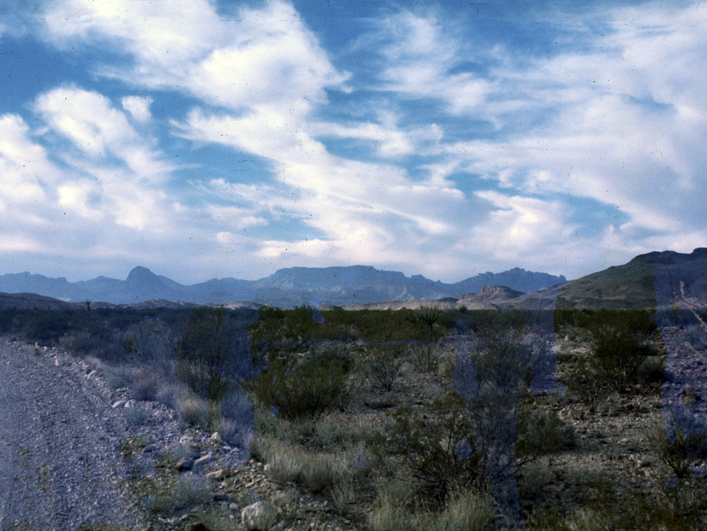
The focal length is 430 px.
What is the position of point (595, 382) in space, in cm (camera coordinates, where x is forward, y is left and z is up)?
(957, -542, -263)

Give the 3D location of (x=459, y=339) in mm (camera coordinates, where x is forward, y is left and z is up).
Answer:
(17621, -4376, -3087)

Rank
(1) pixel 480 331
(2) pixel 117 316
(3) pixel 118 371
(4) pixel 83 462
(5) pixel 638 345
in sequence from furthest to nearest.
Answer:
1. (2) pixel 117 316
2. (1) pixel 480 331
3. (3) pixel 118 371
4. (5) pixel 638 345
5. (4) pixel 83 462

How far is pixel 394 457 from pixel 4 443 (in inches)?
249

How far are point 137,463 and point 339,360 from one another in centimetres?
668

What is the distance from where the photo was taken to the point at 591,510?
172 inches

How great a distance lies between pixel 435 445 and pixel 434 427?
360 millimetres

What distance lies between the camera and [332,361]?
1211 centimetres

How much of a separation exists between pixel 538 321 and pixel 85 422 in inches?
635

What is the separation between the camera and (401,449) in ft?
18.7

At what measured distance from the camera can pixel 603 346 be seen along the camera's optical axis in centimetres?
1043

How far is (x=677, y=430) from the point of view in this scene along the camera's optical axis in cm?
604

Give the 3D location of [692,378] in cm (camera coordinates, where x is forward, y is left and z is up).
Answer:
(979, -778, -260)

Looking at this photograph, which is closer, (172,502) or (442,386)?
(172,502)

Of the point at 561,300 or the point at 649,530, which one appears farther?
the point at 561,300

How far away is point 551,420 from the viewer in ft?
20.9

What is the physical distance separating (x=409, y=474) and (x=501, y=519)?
1.24 meters

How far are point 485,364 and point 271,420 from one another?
570 centimetres

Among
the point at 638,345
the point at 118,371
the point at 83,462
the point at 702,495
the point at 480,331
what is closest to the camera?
the point at 702,495

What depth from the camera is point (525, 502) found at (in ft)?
17.3

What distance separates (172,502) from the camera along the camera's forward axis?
5.09 meters

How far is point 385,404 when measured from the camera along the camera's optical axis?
10683 mm

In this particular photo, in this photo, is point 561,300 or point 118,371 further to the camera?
point 561,300
